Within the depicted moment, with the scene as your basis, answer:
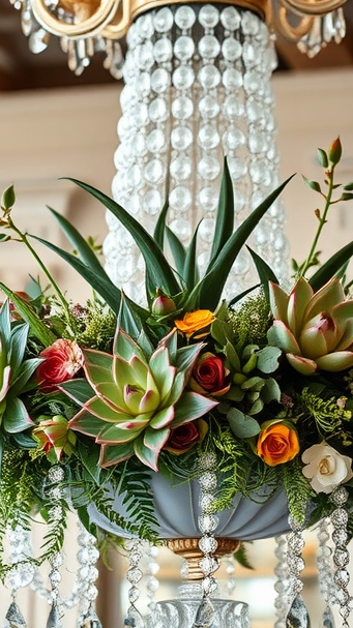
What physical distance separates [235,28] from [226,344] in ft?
1.62

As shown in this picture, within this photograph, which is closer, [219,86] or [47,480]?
[47,480]

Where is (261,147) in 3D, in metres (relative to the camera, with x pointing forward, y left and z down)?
(1.71, -0.10, -0.20)

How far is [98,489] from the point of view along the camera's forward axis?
1407 mm

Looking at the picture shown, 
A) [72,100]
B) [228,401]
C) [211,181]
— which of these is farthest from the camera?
[72,100]

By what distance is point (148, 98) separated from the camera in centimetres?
171

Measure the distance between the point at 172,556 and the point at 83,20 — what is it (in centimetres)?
298

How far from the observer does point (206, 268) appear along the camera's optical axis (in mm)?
1555

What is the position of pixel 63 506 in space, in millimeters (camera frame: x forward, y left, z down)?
(1448, 116, 199)

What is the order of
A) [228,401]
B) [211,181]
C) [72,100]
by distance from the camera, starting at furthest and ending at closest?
[72,100] > [211,181] > [228,401]

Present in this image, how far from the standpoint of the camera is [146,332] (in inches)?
54.8

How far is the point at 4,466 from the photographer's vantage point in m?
1.42

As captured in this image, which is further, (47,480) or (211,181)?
(211,181)

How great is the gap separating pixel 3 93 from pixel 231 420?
140 inches

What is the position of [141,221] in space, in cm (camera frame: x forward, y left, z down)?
(168, 4, -11)

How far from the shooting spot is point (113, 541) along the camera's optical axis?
67.3 inches

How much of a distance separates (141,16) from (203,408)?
24.4 inches

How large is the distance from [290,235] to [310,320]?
3070mm

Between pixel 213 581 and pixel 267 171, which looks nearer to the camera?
pixel 213 581

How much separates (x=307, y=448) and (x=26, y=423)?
279 mm

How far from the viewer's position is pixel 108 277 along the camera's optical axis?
1485mm

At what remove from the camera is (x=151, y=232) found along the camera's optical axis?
5.50 ft

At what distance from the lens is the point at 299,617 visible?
1.41 m
